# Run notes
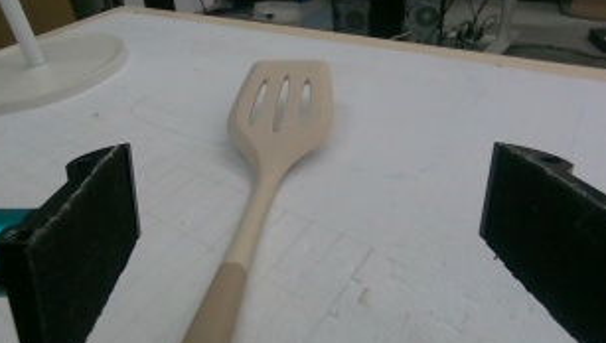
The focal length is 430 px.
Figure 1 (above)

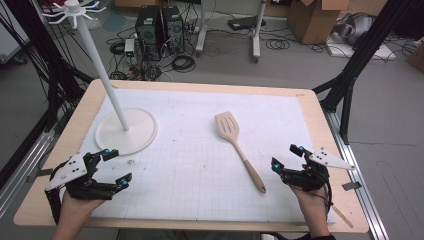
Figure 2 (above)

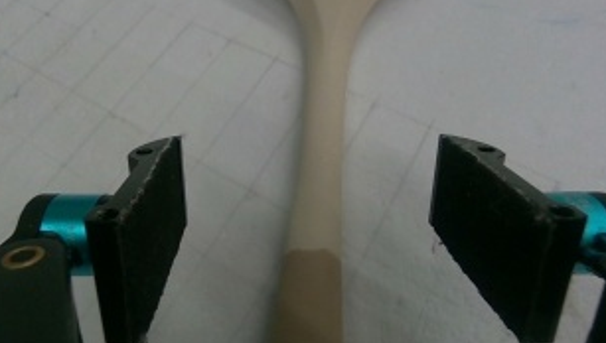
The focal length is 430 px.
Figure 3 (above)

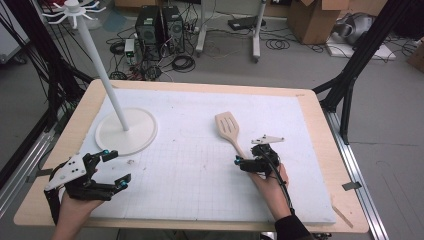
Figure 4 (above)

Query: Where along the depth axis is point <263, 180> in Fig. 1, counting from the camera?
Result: about 28cm
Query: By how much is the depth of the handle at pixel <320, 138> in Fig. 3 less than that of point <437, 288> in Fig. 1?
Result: 8cm
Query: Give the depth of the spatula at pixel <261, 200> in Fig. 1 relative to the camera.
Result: about 27cm
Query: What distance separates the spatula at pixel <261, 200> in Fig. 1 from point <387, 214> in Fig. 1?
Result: about 8cm
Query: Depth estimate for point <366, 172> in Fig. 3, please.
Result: about 13cm
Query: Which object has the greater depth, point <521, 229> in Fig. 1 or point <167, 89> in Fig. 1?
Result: point <167, 89> in Fig. 1
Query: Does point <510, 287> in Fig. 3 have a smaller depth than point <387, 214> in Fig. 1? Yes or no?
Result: yes
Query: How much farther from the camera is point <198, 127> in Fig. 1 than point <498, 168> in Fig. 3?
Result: 28cm
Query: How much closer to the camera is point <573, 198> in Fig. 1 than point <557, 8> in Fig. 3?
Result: 9cm
